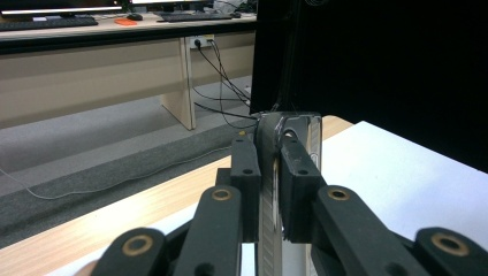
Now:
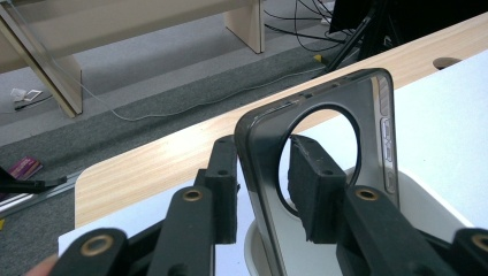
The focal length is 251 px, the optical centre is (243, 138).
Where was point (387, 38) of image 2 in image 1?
hidden
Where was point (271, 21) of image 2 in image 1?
[202, 101]
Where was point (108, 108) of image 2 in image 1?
[24, 187]
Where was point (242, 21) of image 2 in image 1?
[175, 101]
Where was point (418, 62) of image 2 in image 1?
hidden
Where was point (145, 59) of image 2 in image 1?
[76, 134]
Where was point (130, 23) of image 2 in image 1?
[61, 104]
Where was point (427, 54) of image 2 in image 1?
hidden
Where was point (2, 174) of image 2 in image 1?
out of view
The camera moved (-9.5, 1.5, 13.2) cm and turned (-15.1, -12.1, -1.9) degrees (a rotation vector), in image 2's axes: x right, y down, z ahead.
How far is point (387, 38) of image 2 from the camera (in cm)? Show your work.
Match in image 1: hidden, so can't triangulate
Depth by eye: about 131.2 cm
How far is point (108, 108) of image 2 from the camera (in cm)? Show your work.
Match in image 1: (24, 187)
Lens distortion: small
With the camera's turn undone = (24, 187) rotated by (15.1, 12.1, 1.9) degrees = (105, 112)
Shift in y = 112 - 108 = 4 px, too small to triangulate
Depth by eye: about 146.0 cm
